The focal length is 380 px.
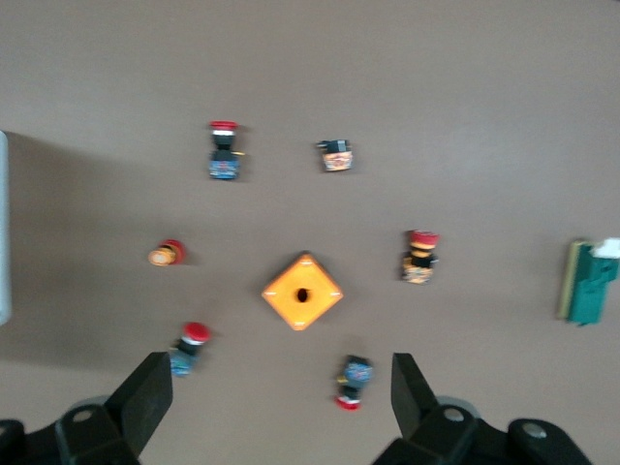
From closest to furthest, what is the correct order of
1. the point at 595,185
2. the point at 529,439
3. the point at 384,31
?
the point at 529,439, the point at 384,31, the point at 595,185

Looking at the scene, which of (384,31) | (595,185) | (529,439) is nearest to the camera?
(529,439)

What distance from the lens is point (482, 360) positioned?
59.3 centimetres

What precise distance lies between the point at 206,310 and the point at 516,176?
504 millimetres

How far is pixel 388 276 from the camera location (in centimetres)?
56.9

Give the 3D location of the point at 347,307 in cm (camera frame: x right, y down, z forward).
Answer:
(5.3, 10.9, 57.6)

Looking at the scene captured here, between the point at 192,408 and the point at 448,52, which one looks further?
the point at 192,408

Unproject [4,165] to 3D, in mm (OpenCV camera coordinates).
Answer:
(-439, -102, 530)

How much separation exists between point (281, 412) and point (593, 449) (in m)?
0.52

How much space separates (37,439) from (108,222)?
0.51m

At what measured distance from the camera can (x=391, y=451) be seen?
8.5cm

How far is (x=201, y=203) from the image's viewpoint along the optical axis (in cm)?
54.8

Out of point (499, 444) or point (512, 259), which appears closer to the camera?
point (499, 444)

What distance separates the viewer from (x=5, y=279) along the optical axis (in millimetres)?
557

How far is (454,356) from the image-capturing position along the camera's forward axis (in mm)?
591

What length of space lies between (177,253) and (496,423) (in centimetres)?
57.6

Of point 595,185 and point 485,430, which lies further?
point 595,185

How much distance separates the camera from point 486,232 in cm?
55.9

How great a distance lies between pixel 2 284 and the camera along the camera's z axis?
1.810 ft

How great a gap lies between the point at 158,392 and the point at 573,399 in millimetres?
703

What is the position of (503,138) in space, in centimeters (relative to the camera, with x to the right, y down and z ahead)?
(27.4, -14.2, 53.6)

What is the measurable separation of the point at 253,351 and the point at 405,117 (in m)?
0.42

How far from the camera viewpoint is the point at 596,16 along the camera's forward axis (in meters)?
0.51
